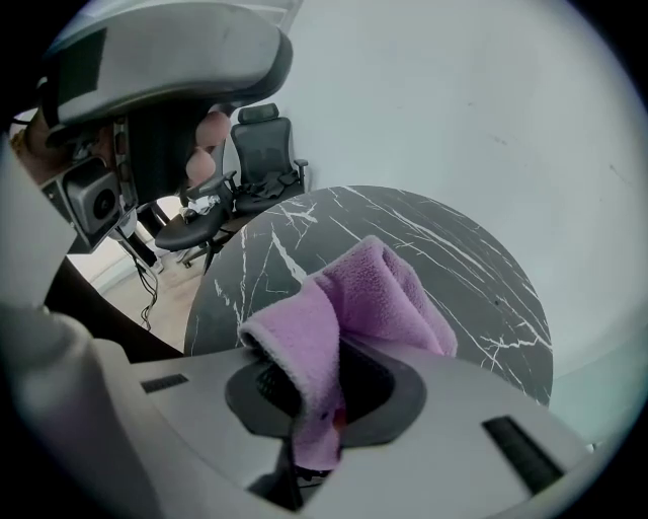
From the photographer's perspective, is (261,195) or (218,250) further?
(218,250)

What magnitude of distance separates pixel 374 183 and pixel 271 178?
2.792ft

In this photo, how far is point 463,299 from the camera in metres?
0.22

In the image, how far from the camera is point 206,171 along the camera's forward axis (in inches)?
2.45

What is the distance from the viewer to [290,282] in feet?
0.79

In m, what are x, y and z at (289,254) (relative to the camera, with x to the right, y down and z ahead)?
(-0.073, -0.006, 0.281)

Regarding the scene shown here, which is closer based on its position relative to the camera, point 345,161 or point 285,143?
point 345,161

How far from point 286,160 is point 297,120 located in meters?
0.36

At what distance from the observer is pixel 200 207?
0.93 m

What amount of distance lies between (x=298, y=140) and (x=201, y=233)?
105.6 cm

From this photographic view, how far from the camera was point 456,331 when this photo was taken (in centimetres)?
18.1

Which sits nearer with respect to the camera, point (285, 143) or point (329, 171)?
point (329, 171)

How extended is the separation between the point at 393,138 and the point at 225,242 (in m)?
1.40

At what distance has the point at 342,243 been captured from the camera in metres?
0.30

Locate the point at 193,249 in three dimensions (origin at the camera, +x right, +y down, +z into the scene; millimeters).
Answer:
(-1233, -76, 1142)

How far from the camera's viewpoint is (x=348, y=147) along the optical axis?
0.75 metres

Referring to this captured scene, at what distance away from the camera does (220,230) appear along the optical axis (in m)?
1.11
